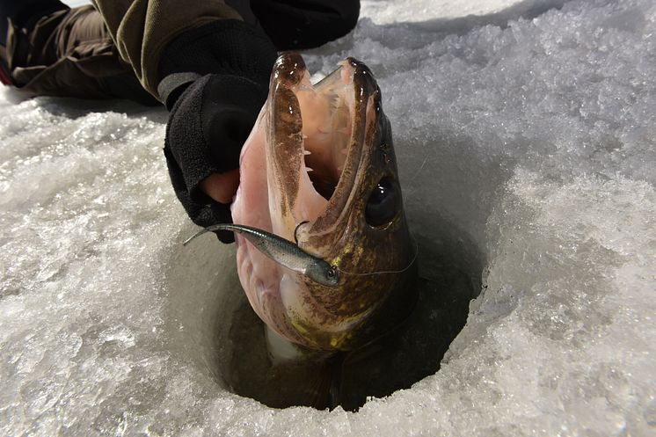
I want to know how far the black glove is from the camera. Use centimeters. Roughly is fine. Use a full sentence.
Seen from the camera, the black glove lies at a depth of 35cm.
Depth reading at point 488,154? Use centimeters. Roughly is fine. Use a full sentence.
From where the picture was taken, point 488,154 is about 40cm away.
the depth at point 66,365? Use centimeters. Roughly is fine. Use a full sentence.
The range from the camera to point 66,365 is 32cm.
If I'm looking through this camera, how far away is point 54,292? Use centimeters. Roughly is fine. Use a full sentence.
Point 54,292 appears at a camera distance of 37cm.
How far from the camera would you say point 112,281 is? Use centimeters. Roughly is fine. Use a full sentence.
The estimated depth of point 112,281 from the camera is 37cm.
